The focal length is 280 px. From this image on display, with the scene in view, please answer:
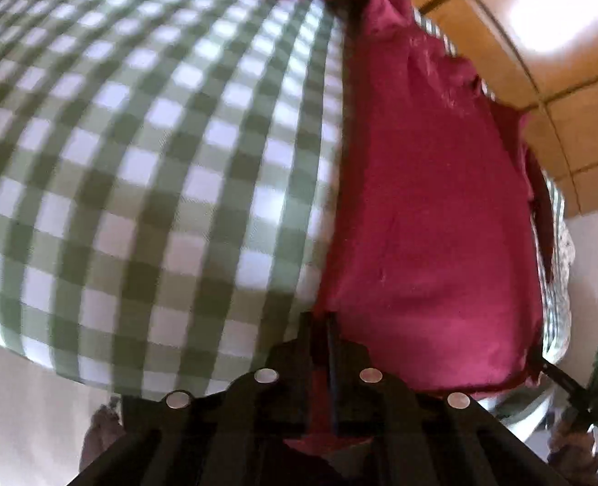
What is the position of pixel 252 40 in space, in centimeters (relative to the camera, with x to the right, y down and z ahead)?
(-3.0, -12.3, 14.0)

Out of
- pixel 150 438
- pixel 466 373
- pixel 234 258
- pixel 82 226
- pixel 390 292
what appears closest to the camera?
pixel 150 438

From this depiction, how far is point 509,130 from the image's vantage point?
1.176ft

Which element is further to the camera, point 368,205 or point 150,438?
point 368,205

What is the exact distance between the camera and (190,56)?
0.12 m

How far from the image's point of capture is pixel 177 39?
112mm

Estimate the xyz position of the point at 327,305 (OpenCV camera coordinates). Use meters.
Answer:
(0.012, 0.027, 0.121)

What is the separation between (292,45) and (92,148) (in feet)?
0.47

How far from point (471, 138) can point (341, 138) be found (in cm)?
19.9

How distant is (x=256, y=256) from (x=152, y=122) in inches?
2.84

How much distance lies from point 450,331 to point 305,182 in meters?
0.13

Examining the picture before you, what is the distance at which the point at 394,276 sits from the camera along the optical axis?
0.14m

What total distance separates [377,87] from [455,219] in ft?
0.36

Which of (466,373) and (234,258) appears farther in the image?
(466,373)

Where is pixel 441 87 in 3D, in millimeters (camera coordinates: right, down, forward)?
(151, -173, 248)

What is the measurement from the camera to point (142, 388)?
84 millimetres

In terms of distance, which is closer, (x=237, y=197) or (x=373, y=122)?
(x=237, y=197)

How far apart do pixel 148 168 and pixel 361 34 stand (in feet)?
0.77

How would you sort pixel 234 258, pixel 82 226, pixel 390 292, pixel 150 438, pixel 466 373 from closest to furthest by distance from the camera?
pixel 150 438 → pixel 82 226 → pixel 234 258 → pixel 390 292 → pixel 466 373

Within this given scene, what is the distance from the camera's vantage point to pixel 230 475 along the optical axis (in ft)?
0.13

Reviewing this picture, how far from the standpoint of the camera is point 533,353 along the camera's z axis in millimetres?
262

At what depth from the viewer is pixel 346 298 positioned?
0.405ft

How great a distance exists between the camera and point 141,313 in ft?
0.28
